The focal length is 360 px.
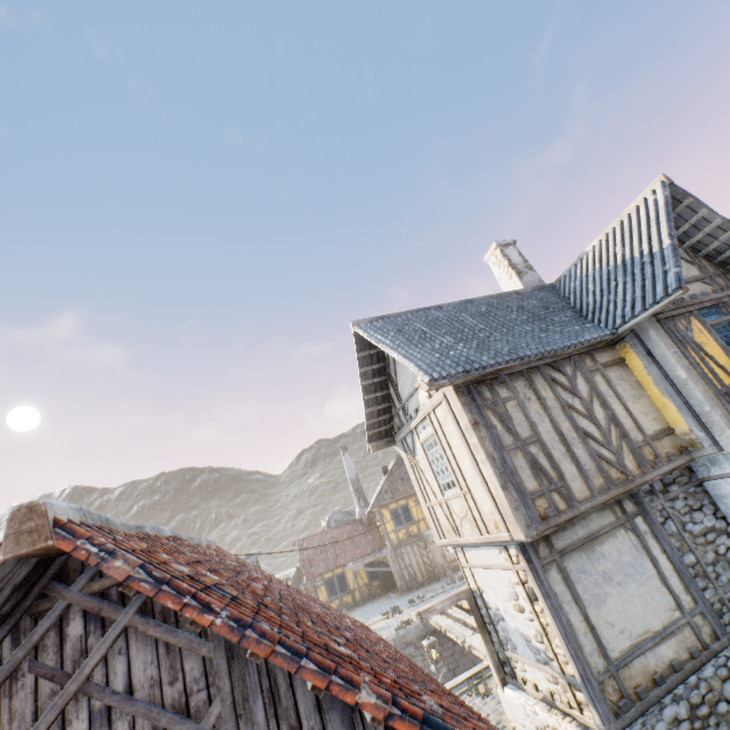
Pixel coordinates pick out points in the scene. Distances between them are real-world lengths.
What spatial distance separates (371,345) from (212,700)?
8.25 meters

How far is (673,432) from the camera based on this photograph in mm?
7953

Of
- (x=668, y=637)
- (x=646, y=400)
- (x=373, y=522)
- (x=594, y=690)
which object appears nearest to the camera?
(x=594, y=690)

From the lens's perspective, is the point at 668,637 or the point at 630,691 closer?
the point at 630,691

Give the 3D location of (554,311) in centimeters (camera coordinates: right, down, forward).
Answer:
(530, -148, 1018)

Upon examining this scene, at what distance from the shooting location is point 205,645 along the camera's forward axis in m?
2.86

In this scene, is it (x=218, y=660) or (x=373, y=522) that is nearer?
(x=218, y=660)

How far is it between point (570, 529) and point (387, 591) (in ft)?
82.9

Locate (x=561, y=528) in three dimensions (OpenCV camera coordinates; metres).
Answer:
(3.81, 3.17, 7.07)

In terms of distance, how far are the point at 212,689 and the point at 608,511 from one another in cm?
770

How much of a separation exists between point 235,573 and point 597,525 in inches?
267

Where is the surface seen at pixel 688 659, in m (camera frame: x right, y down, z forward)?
(5.71, 5.21, 6.45)

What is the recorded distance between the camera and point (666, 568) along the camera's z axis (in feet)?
23.4

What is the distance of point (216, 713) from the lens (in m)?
2.70

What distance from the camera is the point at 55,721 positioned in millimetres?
2537

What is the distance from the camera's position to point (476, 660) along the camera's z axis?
17.0 m

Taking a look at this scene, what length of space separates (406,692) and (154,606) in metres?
2.15

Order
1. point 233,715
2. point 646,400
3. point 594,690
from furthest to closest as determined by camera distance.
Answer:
point 646,400 → point 594,690 → point 233,715

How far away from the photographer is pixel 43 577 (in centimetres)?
284

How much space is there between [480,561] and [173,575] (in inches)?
292

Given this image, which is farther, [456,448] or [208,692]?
[456,448]

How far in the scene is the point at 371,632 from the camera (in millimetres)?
7316

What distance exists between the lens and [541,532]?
6.30 m
